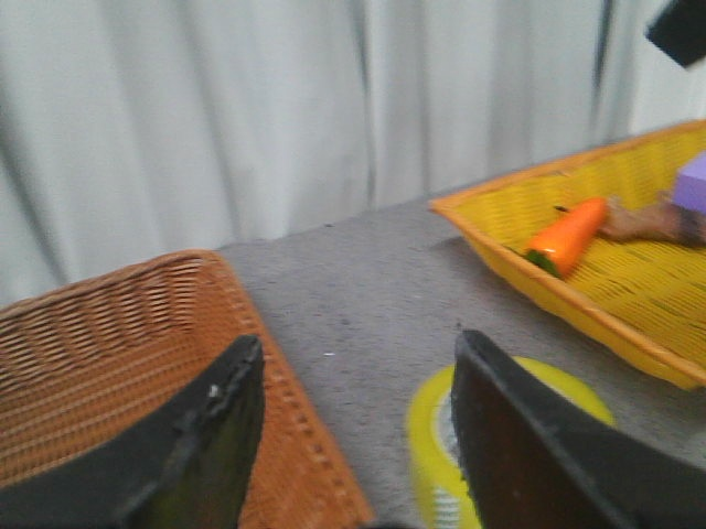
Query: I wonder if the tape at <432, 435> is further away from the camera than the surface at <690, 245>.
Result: No
